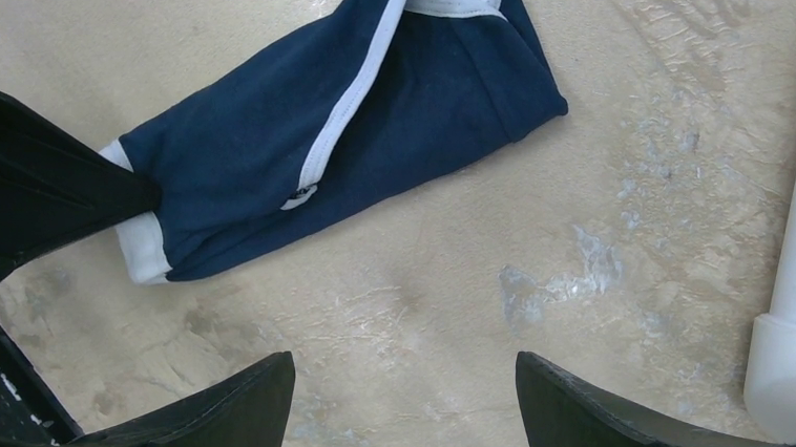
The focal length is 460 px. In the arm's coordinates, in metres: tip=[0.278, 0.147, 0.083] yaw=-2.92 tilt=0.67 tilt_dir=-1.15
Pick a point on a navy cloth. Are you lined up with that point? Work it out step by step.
Navy cloth: pixel (462, 94)
Going straight down, the gripper lands at: (429, 311)
Error right in the picture ≈ 0.016 m
Error up in the picture ≈ 0.099 m
Picture right, in the arm's axes = (cos(yaw), sin(yaw)) = (cos(-2.92), sin(-2.92)) = (-0.976, -0.220)
Picture up, in the arm's axes = (-sin(yaw), cos(yaw)) = (0.220, -0.976)
Move = error right * picture right + error up * picture up = 0.016 * (-0.976, -0.220) + 0.099 * (0.220, -0.976) = (0.006, -0.100) m
New position = tip + move = (0.278, 0.147) + (0.006, -0.100) = (0.284, 0.047) m
Length of the move = sqrt(0.006^2 + (-0.100)^2) = 0.100 m
Lined up (within 0.02 m)? 0.100 >= 0.02, so no
